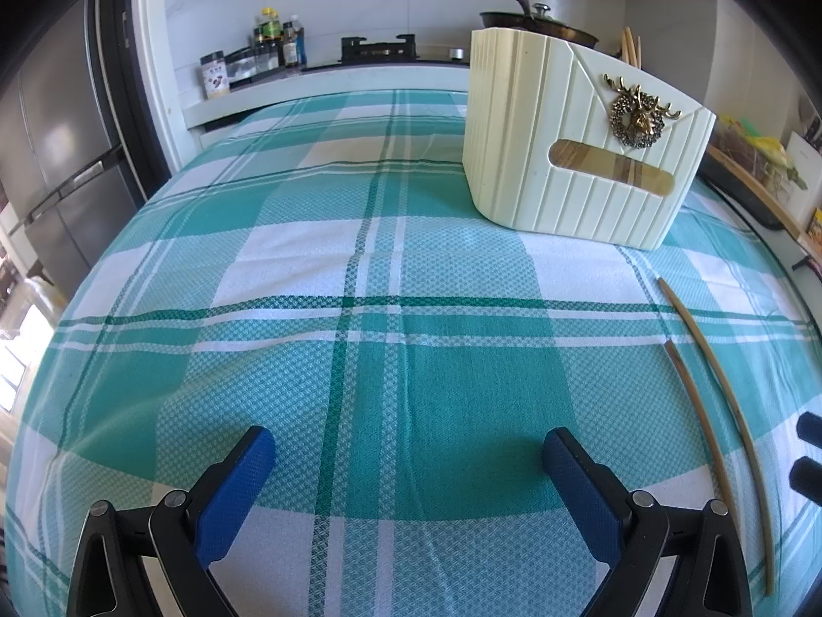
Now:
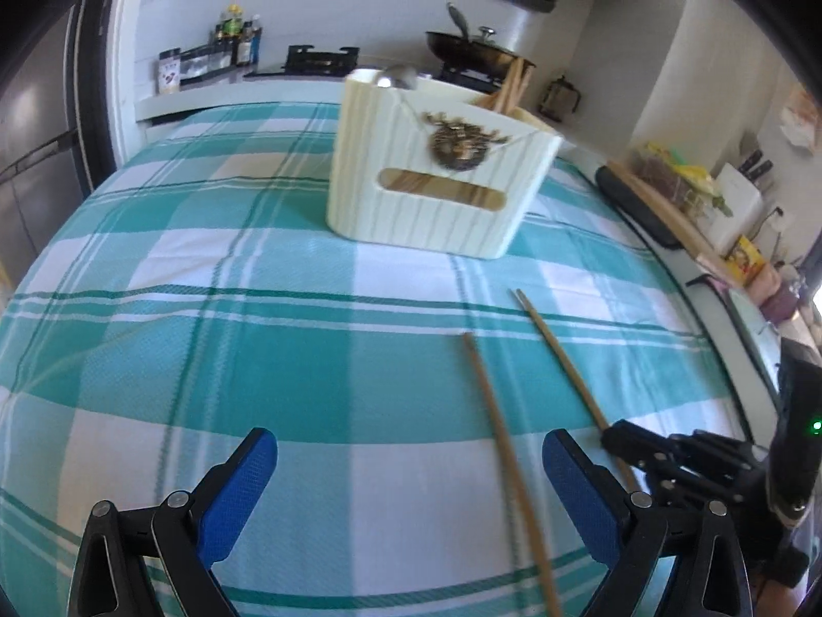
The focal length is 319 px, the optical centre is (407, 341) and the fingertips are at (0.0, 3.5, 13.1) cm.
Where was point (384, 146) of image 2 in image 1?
[561, 113]
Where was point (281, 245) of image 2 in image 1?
[428, 237]
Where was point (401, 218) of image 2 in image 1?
[571, 202]
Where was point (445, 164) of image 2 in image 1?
[623, 139]
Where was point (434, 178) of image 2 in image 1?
[600, 155]
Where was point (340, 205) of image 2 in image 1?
[498, 185]
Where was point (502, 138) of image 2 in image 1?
[674, 113]
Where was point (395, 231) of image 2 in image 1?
[563, 218]
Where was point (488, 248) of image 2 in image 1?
[651, 238]
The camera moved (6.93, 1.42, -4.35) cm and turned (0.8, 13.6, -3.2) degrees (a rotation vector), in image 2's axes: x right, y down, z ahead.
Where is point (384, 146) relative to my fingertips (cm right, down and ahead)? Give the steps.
Match in image 1: (561, 113)
Lens distortion: too large to triangulate
Depth ≈ 18.0 cm
Right of the camera ≈ -1.5 cm
Down from the camera ≈ -12.7 cm
Offset = (right, down, depth) − fingertips = (-1.5, -12.7, 18.0) − (0.0, 3.5, 13.1) = (-1.5, -16.2, 4.9) cm
Would closing now pinch that exact spot? no
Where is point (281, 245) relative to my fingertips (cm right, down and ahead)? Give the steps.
Match in image 1: (428, 237)
Lens distortion: too large to triangulate
Depth ≈ 22.3 cm
Right of the camera ≈ -9.7 cm
Down from the camera ≈ -7.3 cm
Offset = (right, down, depth) − fingertips = (-9.7, -7.3, 22.3) − (0.0, 3.5, 13.1) = (-9.7, -10.8, 9.2) cm
Would closing now pinch that exact spot? no
